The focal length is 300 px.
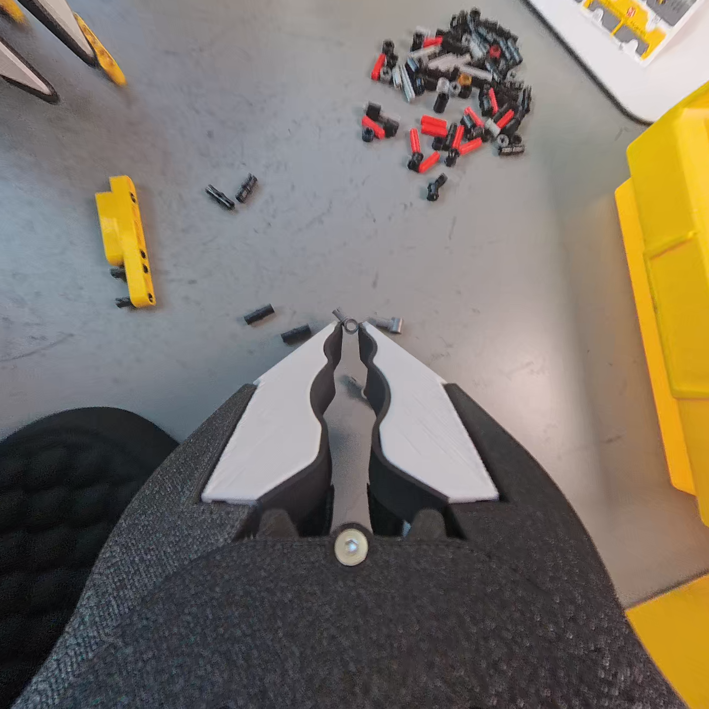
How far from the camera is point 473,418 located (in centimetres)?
8.3

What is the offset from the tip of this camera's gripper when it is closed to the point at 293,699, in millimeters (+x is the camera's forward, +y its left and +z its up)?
(-116, 8, -57)

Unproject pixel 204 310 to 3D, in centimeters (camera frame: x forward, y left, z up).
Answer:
(16.1, 8.1, 2.4)

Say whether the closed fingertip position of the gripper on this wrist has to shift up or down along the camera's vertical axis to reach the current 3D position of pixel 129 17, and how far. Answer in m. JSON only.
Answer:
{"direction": "up", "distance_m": 0.184}

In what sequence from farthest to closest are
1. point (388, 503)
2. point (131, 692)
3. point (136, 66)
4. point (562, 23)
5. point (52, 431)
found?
1. point (562, 23)
2. point (136, 66)
3. point (52, 431)
4. point (388, 503)
5. point (131, 692)

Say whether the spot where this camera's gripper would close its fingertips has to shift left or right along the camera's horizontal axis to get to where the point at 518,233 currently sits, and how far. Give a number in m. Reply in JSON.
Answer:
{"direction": "right", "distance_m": 0.103}

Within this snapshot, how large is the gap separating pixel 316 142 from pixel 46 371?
0.191 metres

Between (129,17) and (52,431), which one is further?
(129,17)

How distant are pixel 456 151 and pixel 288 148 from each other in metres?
0.102

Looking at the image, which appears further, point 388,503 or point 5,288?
point 5,288

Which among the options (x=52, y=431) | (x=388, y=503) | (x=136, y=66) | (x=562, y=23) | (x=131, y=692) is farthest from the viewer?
(x=562, y=23)

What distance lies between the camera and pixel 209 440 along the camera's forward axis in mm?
75

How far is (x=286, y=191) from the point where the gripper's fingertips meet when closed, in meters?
0.093

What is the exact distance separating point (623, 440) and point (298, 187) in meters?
0.243

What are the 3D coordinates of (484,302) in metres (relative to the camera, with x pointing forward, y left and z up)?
(0.178, -0.078, 0.031)

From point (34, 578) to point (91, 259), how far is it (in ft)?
0.479

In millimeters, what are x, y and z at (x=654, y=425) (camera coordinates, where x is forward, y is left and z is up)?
(179, -181, -43)

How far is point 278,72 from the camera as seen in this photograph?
0.182m

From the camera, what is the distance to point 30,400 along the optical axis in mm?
146

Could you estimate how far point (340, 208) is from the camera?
176 millimetres

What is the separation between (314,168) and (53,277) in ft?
0.498

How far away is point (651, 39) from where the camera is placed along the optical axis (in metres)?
0.205

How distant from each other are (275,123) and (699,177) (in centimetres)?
22.0

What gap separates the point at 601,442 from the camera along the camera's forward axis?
0.573 feet

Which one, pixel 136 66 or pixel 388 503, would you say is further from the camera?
pixel 136 66

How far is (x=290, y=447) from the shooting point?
74 mm

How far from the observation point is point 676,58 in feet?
0.691
